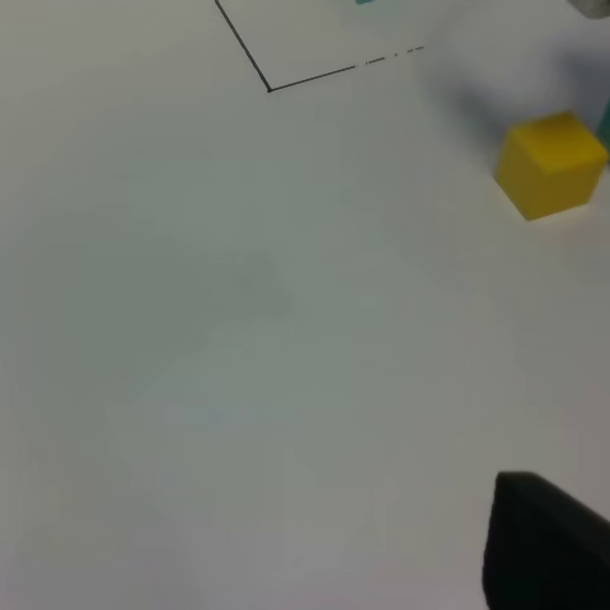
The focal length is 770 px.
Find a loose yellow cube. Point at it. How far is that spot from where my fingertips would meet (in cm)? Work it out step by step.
Where the fingertips would meet: pixel (240, 497), depth ≈ 12.4 cm
Loose yellow cube: pixel (552, 164), depth ≈ 41.4 cm
Forward = object depth - fingertip depth = 41.4 - 12.4 = 29.0 cm
Right of the fingertips ≈ 17.4 cm
Down from the fingertips ≈ -10.7 cm
Straight-line distance = √(forward² + right² + down²) = √(29.0² + 17.4² + (-10.7)²) = 35.5 cm
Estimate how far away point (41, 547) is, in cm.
10.9
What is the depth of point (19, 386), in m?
0.379
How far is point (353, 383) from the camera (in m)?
0.374
